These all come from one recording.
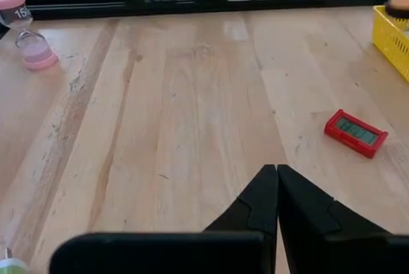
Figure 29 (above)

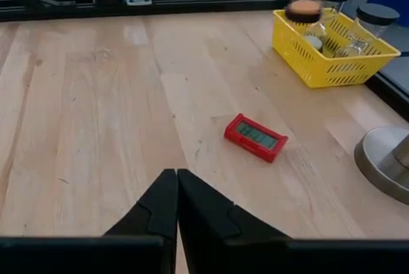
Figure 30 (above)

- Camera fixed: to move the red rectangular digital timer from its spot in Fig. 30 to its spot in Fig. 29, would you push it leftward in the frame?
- no
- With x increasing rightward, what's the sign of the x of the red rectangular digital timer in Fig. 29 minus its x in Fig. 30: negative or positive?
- positive
